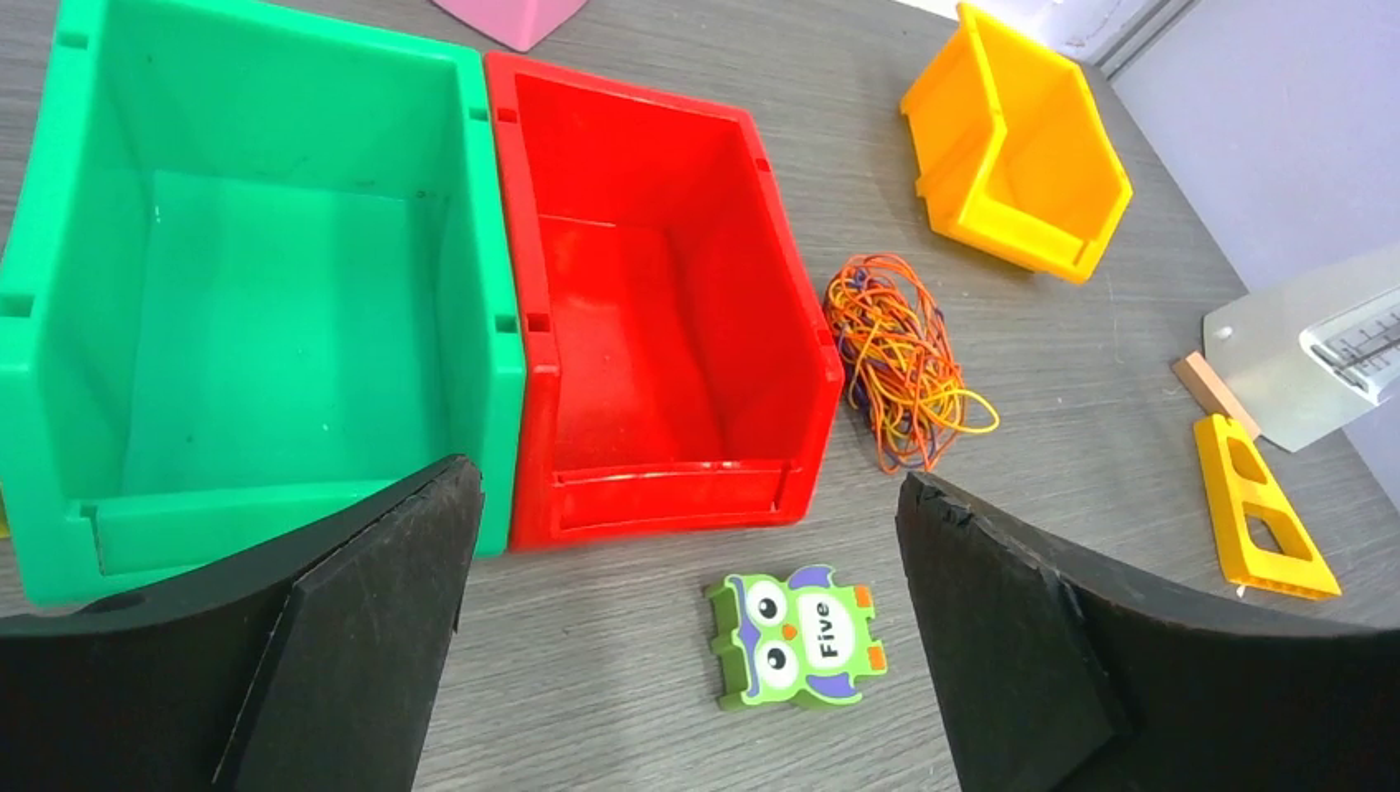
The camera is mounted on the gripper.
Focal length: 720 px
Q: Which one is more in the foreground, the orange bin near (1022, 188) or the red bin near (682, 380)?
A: Looking at the orange bin near (1022, 188) and the red bin near (682, 380), what sits nearer the lens is the red bin.
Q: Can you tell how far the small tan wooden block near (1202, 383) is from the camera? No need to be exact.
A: The z-distance from the camera to the small tan wooden block near (1202, 383) is 531 millimetres.
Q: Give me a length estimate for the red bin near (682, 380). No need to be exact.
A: The longest side of the red bin near (682, 380) is approximately 182 millimetres.
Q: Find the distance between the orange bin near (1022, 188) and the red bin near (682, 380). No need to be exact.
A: The Euclidean distance from the orange bin near (1022, 188) to the red bin near (682, 380) measures 377 millimetres.
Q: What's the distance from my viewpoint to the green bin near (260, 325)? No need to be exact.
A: The green bin near (260, 325) appears at a camera distance of 259 millimetres.
